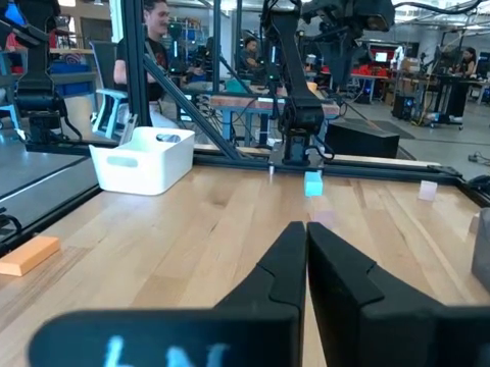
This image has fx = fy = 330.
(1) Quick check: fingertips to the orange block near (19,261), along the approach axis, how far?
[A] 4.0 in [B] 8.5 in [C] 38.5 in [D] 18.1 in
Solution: [B] 8.5 in
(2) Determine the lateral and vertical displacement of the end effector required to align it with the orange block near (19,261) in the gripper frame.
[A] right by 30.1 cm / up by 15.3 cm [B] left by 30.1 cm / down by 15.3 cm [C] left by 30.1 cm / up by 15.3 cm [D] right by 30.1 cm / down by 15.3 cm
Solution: [B] left by 30.1 cm / down by 15.3 cm
